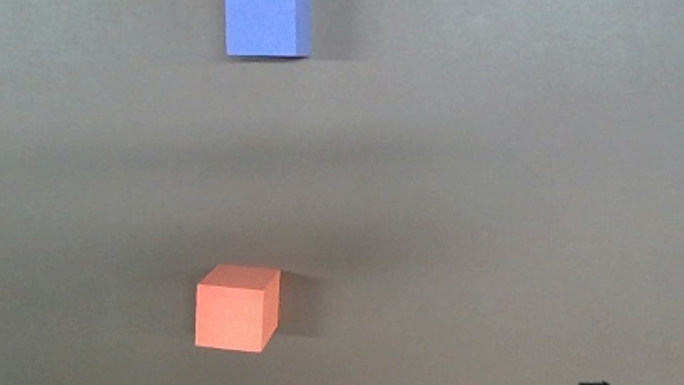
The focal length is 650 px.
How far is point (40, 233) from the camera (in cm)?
64.1
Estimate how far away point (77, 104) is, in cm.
61.8
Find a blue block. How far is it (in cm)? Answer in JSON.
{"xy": [268, 15], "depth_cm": 54.2}
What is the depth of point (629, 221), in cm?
62.5
